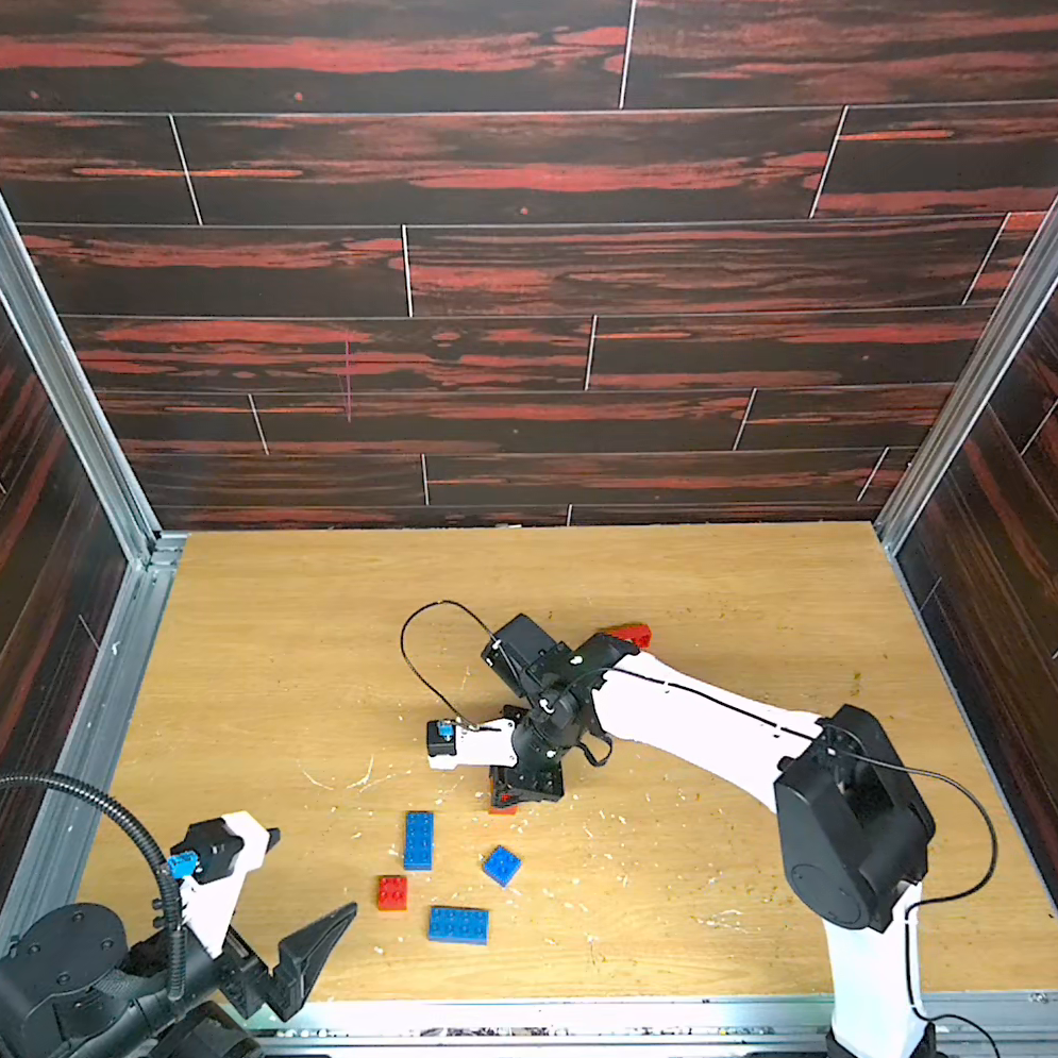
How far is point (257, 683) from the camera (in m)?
1.06
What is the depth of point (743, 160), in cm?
82.0
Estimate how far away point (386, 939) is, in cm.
85.3
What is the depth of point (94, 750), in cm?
102.0
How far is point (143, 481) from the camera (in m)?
1.19
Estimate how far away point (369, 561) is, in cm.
120.3
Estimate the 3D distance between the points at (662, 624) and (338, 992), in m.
0.64
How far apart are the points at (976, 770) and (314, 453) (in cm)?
97.9
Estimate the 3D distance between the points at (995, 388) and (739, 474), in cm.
33.3
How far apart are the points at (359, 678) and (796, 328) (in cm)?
72.2
